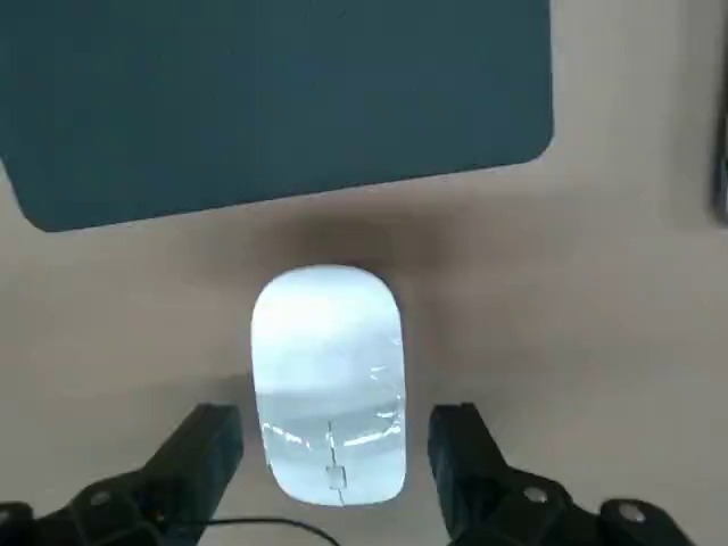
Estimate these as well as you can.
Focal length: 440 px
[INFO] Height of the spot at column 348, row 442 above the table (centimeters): 2.7
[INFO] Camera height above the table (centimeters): 16.4
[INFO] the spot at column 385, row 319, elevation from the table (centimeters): 2.3
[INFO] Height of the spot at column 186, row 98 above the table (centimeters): 0.0
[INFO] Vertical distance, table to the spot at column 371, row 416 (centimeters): 2.6
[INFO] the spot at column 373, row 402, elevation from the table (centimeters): 2.6
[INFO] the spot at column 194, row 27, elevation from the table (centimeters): 0.0
